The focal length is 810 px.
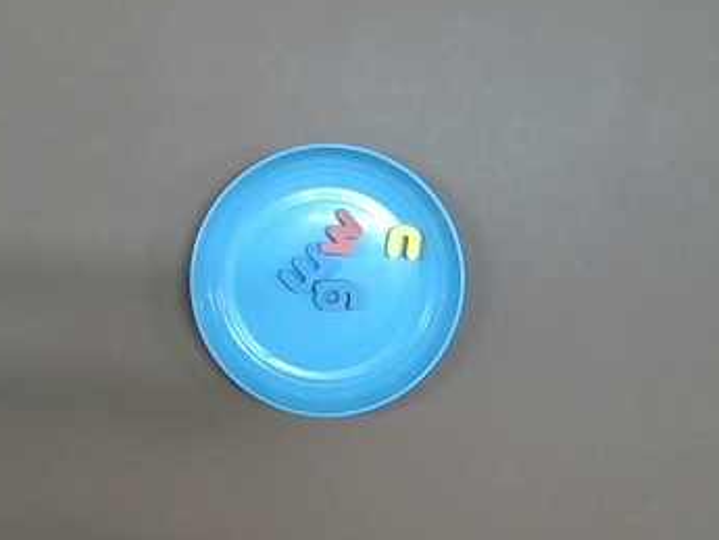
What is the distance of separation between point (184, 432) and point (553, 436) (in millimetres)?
284

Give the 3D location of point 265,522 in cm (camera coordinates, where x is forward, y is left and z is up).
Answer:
(61.9, 7.4, -19.8)

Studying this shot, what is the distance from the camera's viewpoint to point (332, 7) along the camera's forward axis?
585mm

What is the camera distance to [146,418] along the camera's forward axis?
0.605 metres

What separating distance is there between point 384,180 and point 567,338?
18.5 cm

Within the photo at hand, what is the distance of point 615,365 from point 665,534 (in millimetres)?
145

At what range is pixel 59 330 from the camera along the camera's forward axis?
59.4cm

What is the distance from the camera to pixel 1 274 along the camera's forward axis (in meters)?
0.588

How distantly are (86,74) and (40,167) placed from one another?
0.076m

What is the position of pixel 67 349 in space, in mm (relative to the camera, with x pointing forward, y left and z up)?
(596, 221, -60)

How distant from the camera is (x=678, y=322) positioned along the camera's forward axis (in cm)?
62.3

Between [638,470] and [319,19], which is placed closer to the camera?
[319,19]

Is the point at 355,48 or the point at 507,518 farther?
the point at 507,518

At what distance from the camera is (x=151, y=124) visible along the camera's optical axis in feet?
1.919

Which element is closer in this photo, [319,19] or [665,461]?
[319,19]

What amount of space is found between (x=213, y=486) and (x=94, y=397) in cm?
11.5

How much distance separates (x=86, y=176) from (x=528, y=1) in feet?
1.125

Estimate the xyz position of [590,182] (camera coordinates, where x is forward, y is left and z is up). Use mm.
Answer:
(609, -170, 64)

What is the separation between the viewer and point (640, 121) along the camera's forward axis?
607mm

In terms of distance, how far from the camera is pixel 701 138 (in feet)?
2.004

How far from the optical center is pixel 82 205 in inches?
23.11
